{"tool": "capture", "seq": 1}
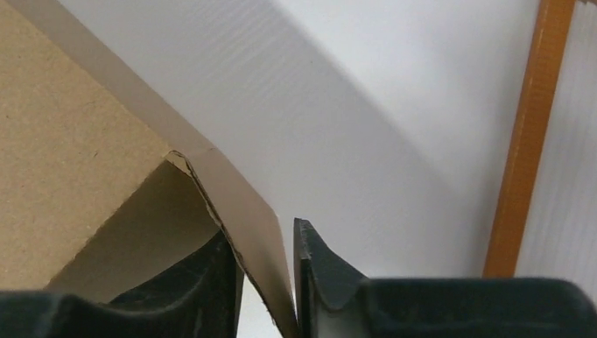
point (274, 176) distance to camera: 0.27 m.
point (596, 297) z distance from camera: 0.31 m.
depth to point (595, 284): 0.31 m.
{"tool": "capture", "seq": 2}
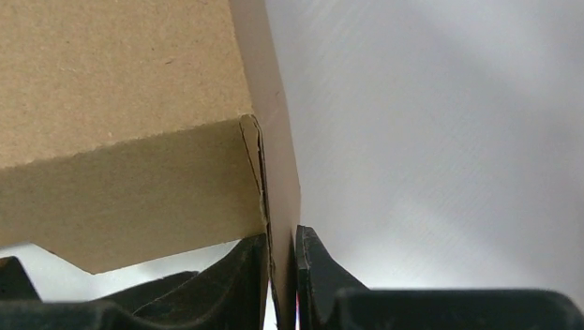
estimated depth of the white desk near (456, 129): 0.26 m.
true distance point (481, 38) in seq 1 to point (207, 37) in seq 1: 0.19 m.
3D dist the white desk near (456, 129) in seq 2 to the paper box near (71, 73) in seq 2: 0.23 m.
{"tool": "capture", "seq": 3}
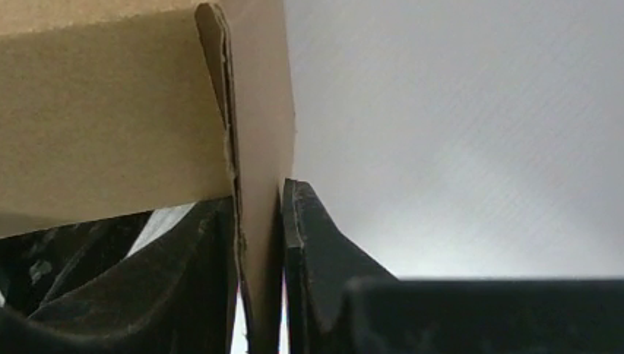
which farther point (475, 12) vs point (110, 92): Point (475, 12).
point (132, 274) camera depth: 0.09 m.
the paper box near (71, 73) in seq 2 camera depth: 0.09 m.
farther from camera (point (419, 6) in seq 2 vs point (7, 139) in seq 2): Point (419, 6) in seq 2.
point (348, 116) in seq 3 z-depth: 0.26 m.
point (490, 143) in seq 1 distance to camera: 0.29 m.
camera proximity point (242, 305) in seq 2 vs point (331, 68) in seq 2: Point (242, 305) in seq 2.
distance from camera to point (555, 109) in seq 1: 0.29 m.
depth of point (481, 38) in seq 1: 0.28 m.
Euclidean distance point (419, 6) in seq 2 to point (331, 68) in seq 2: 0.06 m.
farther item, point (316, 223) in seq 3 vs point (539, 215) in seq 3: Point (539, 215) in seq 3.
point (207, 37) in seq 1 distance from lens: 0.25 m.
